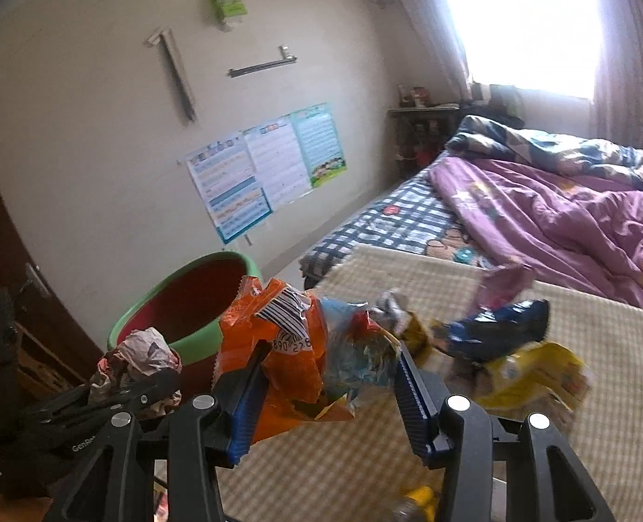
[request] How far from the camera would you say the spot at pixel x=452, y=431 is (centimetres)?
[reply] 6.2 cm.
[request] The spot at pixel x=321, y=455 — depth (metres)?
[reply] Looks like 0.204 m.
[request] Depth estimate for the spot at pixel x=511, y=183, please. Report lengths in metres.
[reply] 1.068 m or so.
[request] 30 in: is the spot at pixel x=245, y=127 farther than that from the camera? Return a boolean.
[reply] True
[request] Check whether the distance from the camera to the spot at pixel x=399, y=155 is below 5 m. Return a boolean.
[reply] True
